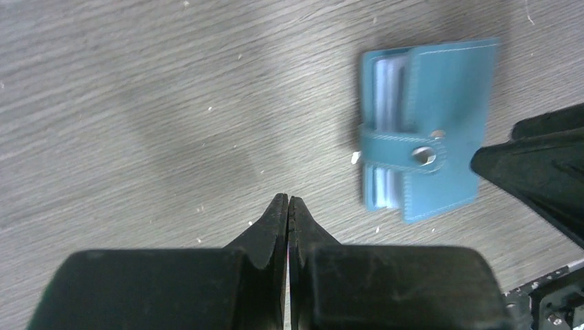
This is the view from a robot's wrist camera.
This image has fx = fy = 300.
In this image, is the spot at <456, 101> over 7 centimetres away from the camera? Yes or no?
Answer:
yes
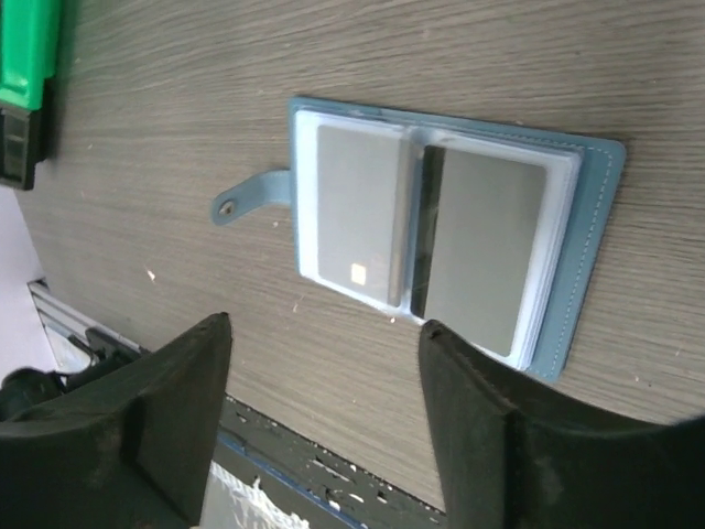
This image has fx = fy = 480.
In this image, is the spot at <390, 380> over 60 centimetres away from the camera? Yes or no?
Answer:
no
